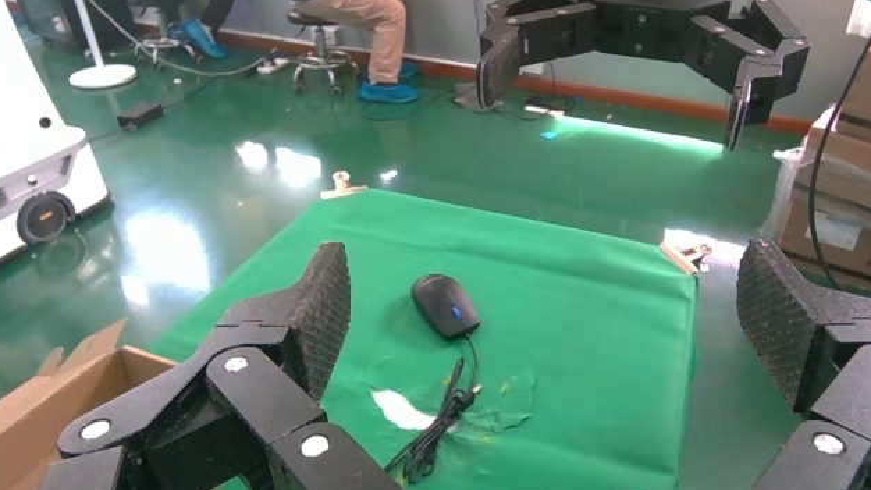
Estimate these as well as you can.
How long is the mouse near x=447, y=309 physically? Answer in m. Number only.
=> 0.091
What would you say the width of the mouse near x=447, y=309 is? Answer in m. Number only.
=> 0.060
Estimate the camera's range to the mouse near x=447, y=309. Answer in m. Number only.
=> 0.716
